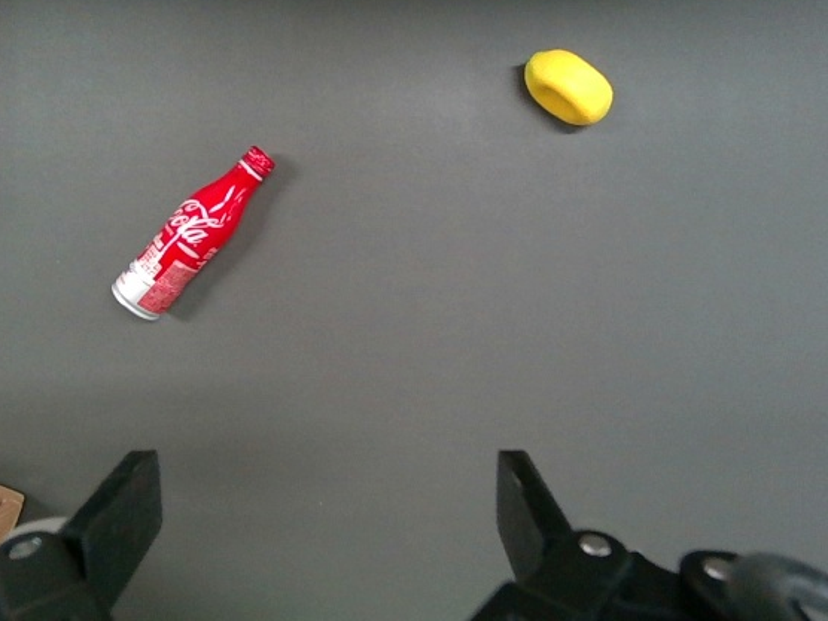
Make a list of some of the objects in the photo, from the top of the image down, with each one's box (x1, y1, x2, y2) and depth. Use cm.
- yellow foam object: [524, 49, 614, 125], 49.4 cm
- red coca-cola bottle: [112, 147, 274, 320], 51.0 cm

